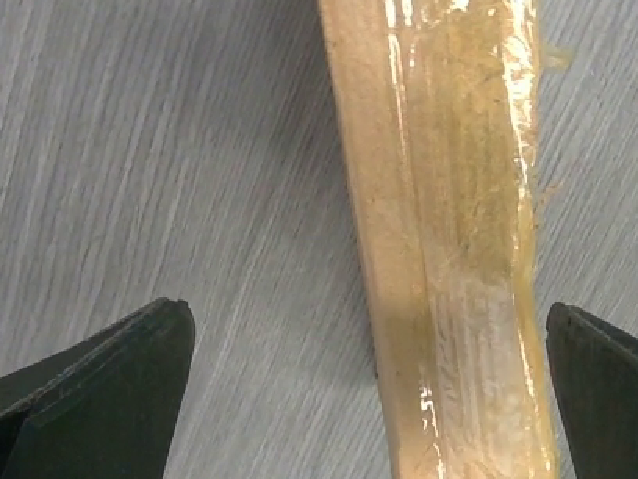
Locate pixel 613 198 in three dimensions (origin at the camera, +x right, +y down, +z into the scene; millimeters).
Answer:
(130, -18, 260)

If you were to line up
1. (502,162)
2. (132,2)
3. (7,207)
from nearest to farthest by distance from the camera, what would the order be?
(502,162) < (132,2) < (7,207)

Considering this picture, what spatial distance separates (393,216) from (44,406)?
0.09m

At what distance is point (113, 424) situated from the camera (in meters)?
0.11

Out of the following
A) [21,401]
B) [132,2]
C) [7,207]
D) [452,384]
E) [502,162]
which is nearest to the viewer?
[21,401]

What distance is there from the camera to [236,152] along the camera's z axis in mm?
246

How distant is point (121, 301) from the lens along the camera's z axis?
26.3cm

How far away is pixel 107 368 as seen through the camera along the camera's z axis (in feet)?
0.36

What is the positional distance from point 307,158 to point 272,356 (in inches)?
3.51

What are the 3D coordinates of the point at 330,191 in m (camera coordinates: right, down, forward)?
(0.005, -0.019, 0.253)

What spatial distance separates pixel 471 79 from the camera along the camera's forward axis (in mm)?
145

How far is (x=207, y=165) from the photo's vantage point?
247mm

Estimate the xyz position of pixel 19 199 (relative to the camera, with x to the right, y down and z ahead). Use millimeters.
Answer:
(-115, -15, 248)

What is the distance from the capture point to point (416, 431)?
0.589 feet

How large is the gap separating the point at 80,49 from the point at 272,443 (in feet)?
0.61

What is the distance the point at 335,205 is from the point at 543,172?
0.09m

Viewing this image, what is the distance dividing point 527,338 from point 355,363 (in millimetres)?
122

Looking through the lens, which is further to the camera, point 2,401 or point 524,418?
point 524,418

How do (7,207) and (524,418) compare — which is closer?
(524,418)

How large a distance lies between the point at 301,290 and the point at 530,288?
12.2 cm

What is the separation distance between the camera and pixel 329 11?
14.4cm

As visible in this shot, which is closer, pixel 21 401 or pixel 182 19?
pixel 21 401

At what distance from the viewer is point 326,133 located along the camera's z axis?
0.25 m
